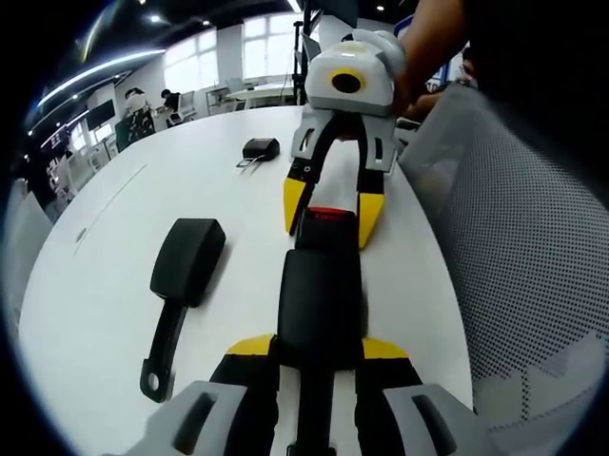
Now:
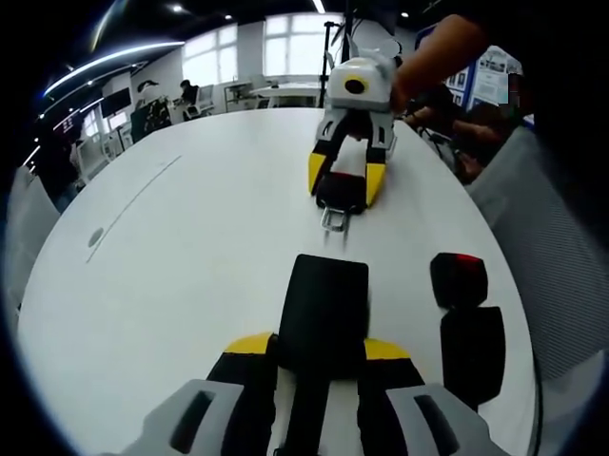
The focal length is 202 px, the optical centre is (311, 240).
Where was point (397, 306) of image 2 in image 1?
[259, 251]
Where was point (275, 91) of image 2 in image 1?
[251, 93]
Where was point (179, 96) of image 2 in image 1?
[162, 104]
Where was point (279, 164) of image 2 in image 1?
[211, 155]
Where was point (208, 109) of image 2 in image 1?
[191, 115]
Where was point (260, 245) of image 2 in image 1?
[174, 214]
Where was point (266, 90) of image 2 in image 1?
[242, 93]
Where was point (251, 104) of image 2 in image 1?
[231, 107]
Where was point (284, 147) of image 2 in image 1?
[221, 142]
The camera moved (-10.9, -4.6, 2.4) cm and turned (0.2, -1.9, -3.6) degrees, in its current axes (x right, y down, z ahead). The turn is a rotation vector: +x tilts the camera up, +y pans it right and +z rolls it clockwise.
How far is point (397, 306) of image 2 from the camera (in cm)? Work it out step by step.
In image 1: (259, 251)
Lens distortion: too large to triangulate
Estimated depth: about 14.6 cm
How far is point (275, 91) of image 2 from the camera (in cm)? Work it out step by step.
In image 1: (251, 93)
Lens distortion: too large to triangulate
Estimated depth: about 150.9 cm
